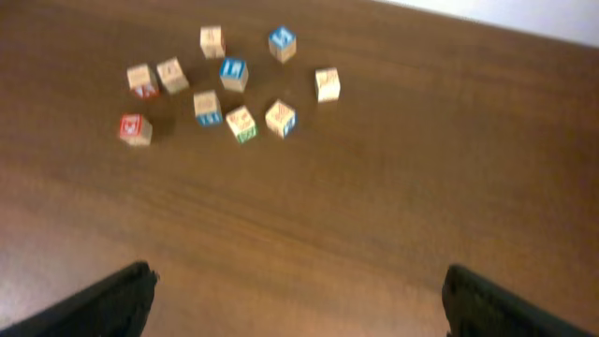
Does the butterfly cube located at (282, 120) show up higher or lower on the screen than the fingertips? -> higher
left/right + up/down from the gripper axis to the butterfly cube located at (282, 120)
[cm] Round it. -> left: 2; down: 4
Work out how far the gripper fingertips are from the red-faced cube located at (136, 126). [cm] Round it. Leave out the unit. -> 38
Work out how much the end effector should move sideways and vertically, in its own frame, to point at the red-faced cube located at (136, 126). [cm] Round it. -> left: 22; down: 5
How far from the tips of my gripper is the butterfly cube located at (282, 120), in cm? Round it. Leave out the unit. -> 32
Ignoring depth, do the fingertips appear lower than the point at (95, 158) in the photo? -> yes
